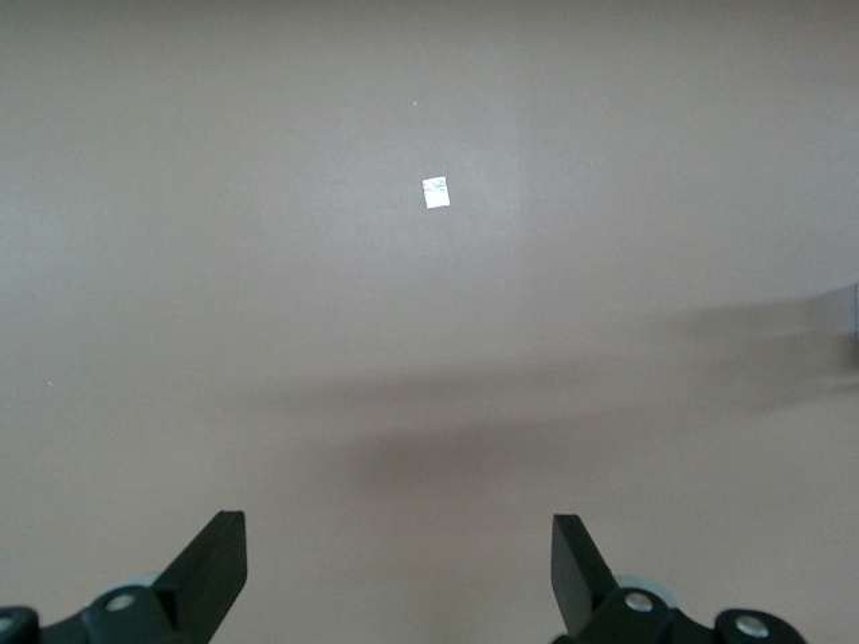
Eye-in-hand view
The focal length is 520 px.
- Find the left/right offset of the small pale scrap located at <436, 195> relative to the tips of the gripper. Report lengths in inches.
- right 0.5 in
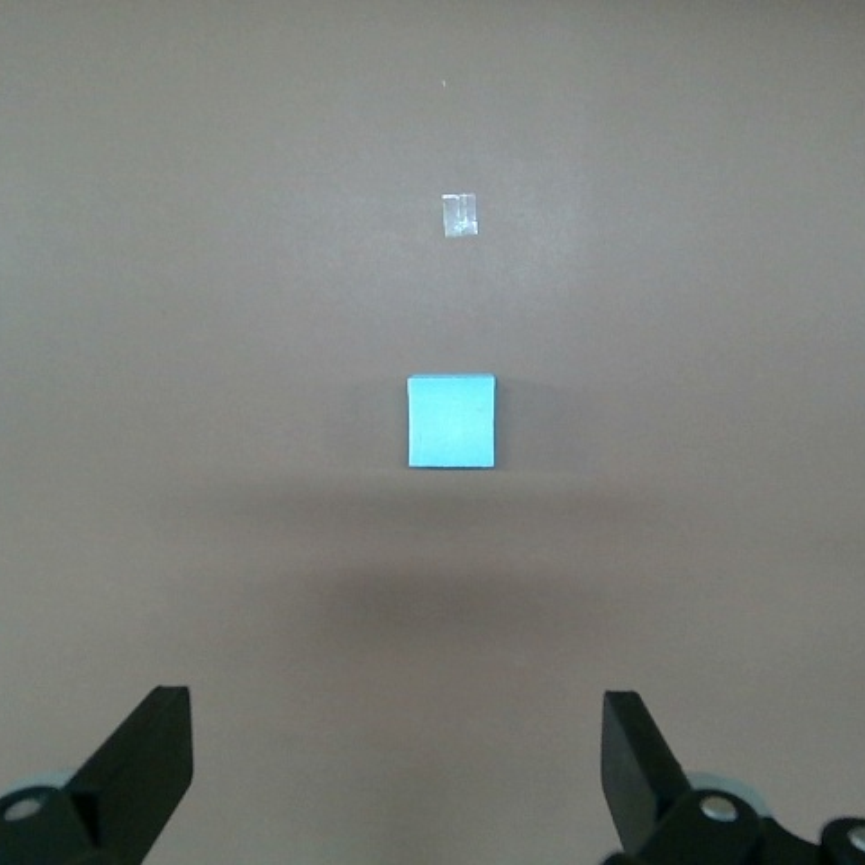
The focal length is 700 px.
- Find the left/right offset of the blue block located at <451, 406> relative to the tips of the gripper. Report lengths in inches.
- right 0.6 in
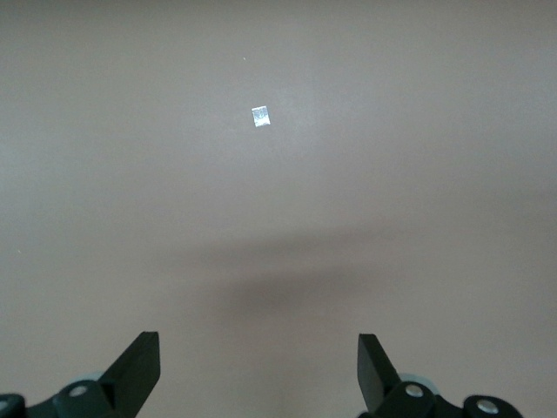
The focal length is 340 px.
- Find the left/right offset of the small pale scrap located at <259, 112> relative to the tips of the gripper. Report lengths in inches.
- left 1.0 in
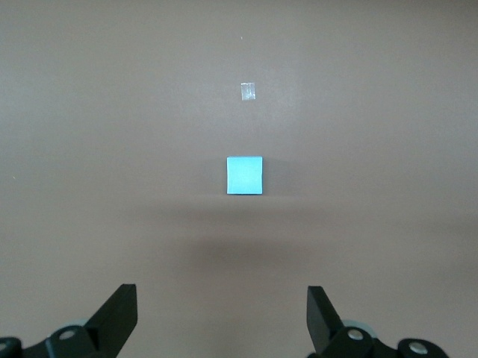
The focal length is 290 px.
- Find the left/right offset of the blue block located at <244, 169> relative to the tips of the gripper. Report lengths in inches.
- right 0.6 in
